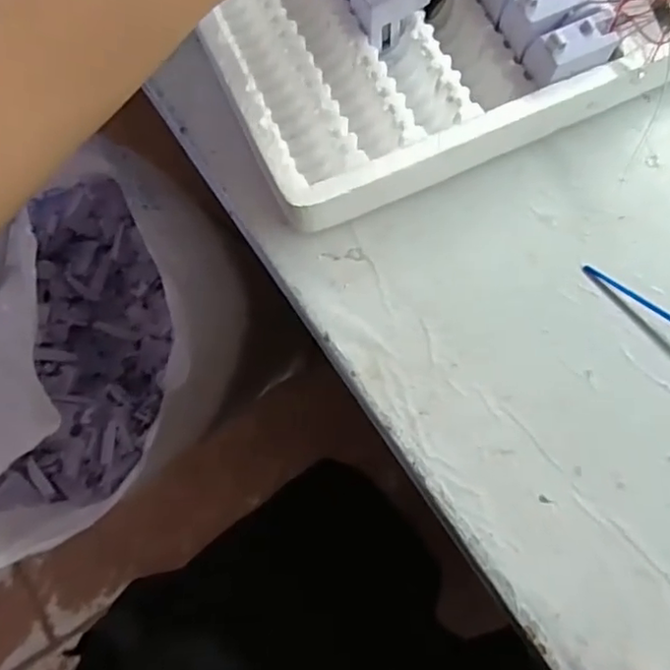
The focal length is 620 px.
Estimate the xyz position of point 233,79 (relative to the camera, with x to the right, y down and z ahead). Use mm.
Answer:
(-49, -125, 293)

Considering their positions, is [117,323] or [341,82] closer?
[341,82]

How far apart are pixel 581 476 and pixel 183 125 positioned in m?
0.275

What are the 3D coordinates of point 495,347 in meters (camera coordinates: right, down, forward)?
(0.081, 0.006, 0.307)

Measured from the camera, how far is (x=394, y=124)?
0.997 ft

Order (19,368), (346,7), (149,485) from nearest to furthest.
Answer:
(346,7) → (19,368) → (149,485)

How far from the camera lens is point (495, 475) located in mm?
296

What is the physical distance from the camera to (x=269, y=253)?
31.7cm

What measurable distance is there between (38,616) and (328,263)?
2.977 ft

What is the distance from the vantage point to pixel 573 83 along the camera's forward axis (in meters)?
0.291

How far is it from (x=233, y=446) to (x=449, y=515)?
809mm

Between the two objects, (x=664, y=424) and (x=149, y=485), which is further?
(x=149, y=485)

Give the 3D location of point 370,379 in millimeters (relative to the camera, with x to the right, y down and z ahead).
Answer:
(18, 21, 305)

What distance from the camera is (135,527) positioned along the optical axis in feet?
3.299

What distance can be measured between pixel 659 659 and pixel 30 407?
52.0 cm

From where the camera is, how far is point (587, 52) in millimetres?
282

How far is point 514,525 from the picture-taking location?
0.956 ft

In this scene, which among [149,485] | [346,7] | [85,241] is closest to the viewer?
[346,7]

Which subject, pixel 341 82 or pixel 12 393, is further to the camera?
pixel 12 393

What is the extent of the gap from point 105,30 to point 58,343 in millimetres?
560

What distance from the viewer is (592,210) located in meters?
0.322

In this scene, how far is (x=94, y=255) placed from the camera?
28.70 inches

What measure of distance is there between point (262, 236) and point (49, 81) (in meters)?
0.127
